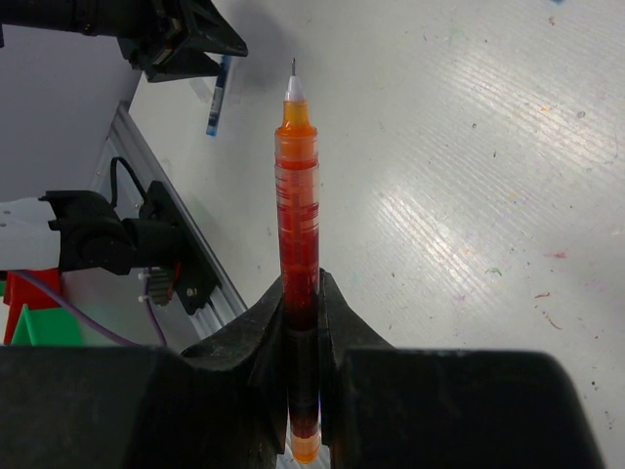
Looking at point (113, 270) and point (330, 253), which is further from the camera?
point (113, 270)

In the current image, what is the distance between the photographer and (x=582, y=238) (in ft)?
0.75

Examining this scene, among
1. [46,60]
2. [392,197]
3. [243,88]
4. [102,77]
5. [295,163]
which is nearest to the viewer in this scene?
[295,163]

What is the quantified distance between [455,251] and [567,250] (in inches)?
2.75

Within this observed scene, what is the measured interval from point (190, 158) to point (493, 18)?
38.2cm

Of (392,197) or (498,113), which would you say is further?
(392,197)

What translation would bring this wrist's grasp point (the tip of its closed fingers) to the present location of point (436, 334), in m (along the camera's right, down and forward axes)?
(0.092, 0.058, 0.137)

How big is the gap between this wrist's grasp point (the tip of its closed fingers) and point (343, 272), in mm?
195

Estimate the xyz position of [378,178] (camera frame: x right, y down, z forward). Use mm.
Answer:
(49, -45, 321)

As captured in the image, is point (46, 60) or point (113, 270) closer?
point (113, 270)

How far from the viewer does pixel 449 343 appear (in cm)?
27.9

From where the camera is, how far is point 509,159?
0.839 ft

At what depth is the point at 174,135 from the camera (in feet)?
1.75

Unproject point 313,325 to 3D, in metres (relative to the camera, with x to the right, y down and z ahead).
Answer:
(-0.002, 0.025, 0.104)

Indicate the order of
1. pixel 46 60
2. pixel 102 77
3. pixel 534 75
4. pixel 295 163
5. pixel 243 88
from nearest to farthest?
pixel 295 163, pixel 534 75, pixel 243 88, pixel 46 60, pixel 102 77

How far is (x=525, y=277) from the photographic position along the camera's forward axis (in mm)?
248

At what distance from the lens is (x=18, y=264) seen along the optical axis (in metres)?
0.36

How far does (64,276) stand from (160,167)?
1.434ft

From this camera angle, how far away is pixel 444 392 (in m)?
0.03

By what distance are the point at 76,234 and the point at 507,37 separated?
0.42 m

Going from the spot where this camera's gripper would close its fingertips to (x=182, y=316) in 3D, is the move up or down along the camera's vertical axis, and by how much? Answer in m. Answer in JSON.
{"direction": "down", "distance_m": 0.092}

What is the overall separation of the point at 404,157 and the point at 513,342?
0.508ft

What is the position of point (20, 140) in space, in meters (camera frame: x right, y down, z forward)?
(-0.470, -0.144, 0.594)

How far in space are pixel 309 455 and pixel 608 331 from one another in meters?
0.20

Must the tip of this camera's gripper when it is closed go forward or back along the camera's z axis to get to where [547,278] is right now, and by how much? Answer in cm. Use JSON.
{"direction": "forward", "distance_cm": 9.0}

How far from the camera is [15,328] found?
74.6 cm

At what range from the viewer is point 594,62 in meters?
0.23
